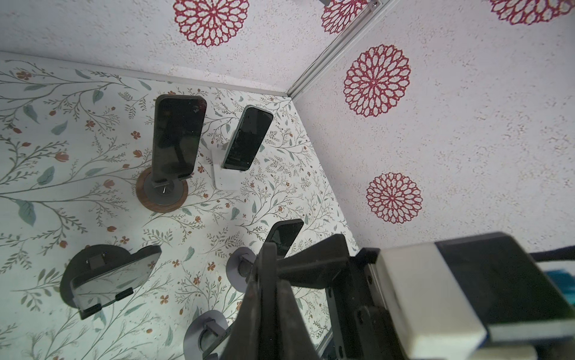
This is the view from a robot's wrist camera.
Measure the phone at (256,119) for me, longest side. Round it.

14cm.

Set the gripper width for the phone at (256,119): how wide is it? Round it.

7cm.

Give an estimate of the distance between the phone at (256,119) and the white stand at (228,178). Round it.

16cm.

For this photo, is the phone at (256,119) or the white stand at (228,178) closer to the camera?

The phone.

